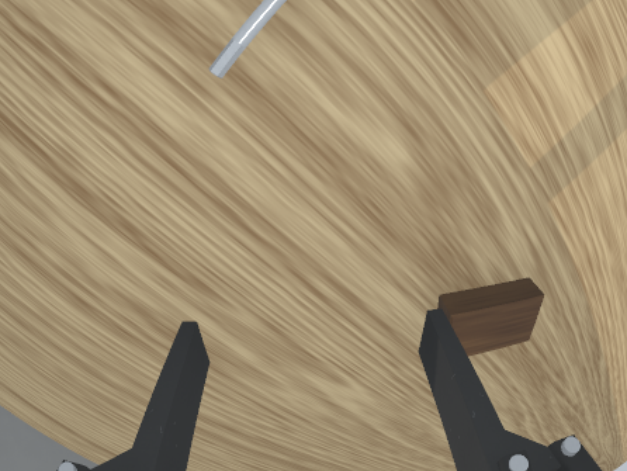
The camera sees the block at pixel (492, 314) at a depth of 12.1 centimetres.
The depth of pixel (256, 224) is 11.3 centimetres.
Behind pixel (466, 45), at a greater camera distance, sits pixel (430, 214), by 2.6 centimetres.
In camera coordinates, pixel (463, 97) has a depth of 9.7 centimetres.
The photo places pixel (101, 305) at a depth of 12.5 centimetres.
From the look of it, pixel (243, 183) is 10.6 centimetres from the camera.
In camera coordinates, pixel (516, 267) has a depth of 12.9 centimetres.
